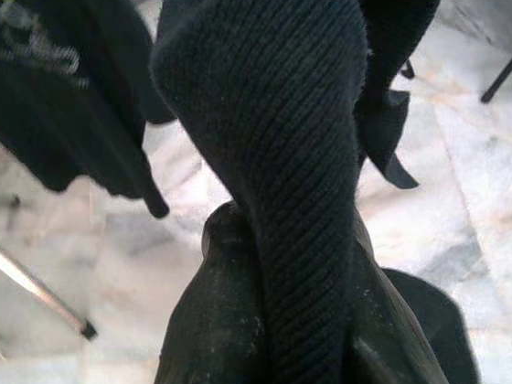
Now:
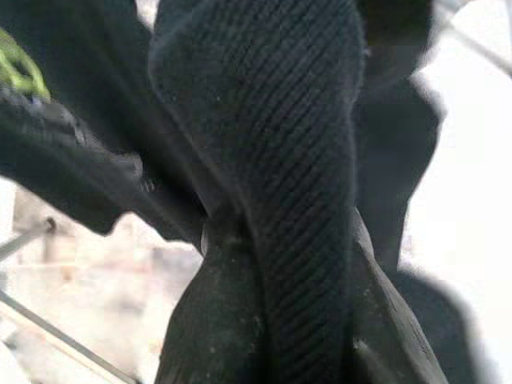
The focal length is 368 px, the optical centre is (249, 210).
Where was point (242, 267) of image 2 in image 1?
on the gripper
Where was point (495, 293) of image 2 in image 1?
[393, 235]
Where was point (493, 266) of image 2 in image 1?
[392, 215]
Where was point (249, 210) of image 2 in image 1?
on the gripper
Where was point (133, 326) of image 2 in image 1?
[85, 278]
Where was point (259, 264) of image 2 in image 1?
on the gripper
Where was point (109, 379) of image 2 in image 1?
[60, 316]
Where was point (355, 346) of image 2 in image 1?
on the gripper
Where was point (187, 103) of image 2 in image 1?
on the gripper
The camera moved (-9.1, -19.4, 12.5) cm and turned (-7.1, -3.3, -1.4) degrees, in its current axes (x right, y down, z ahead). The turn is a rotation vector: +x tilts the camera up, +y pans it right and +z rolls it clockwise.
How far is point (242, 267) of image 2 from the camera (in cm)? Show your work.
Same point in image 1: it moves with the camera, so can't triangulate
Estimated depth: about 6.3 cm
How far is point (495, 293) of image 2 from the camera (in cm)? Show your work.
Same point in image 1: (393, 235)
Lens distortion: small
Corrected for the turn = (393, 235) rotated by (7.1, 3.3, 1.4) degrees = (418, 193)
Shift in y = 193 - 293 = -100 px
Pixels from centre = 193 - 210 = -17 px
Depth = (focal length * move down - pixels from centre * move ahead) / shift = (368 * (-19.4) - (-17) * 12.5) / (-100) = (-7139.2 - (-212.5)) / (-100) = -6926.7 / (-100) = 69.3 cm
